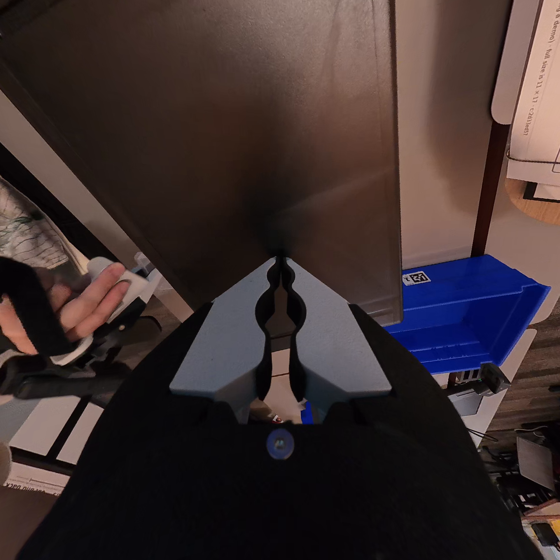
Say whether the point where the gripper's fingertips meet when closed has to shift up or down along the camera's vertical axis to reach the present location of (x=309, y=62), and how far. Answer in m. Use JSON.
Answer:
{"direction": "up", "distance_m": 0.072}

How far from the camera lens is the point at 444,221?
36.8cm

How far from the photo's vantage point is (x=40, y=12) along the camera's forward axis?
0.275 ft

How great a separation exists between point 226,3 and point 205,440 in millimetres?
136

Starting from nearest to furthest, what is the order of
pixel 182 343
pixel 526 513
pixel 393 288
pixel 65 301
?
pixel 182 343
pixel 393 288
pixel 65 301
pixel 526 513

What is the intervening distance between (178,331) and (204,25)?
11.2 centimetres

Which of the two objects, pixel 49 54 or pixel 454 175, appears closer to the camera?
pixel 49 54

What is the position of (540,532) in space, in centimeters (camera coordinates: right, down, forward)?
(350.1, 339.5, 316.4)

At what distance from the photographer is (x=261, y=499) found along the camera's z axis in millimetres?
42

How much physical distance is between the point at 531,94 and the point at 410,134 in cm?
12.4

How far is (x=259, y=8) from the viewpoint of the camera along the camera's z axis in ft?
0.28

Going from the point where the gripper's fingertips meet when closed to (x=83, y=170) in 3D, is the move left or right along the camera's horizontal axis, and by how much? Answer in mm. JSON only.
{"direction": "left", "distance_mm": 99}

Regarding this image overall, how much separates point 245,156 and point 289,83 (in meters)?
0.03

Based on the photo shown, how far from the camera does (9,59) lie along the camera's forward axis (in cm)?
9.2

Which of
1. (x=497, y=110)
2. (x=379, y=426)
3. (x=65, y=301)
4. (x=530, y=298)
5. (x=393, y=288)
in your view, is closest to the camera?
(x=379, y=426)

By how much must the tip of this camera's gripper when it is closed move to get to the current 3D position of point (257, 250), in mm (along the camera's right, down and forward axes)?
(-14, -4, -3)

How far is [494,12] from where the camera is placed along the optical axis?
0.749ft

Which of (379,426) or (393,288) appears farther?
(393,288)

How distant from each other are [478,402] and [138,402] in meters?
1.09

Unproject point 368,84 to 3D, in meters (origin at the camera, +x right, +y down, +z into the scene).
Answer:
(0.037, -0.082, 0.098)

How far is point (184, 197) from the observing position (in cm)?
12.7

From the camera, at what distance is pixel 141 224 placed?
13.8 centimetres

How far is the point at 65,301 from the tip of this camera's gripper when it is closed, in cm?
23.0

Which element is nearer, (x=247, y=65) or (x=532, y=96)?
(x=247, y=65)

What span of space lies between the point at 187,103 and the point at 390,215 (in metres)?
0.12

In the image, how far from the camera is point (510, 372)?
665 mm

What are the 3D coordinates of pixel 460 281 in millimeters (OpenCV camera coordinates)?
(284, 2, 369)
